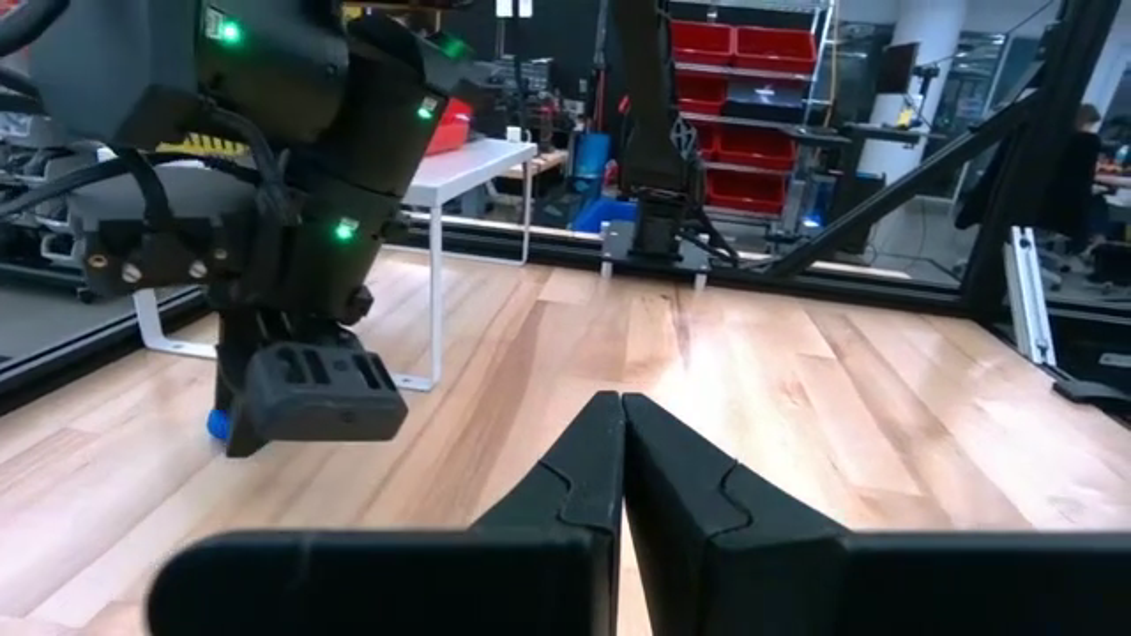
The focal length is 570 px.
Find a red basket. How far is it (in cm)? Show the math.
Pixel: (771, 50)
Edge pixels: (735, 47), (816, 53)
Apparent size = sqrt((816 - 735)**2 + (53 - 47)**2) = 81 px
Actual size ~ 50.9 cm
Distance = focal length * actual size / apparent size = 570 * 50.9 / 81 = 358.2 cm
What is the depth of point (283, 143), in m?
0.205
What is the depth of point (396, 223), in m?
0.260
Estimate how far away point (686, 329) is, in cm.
52.9
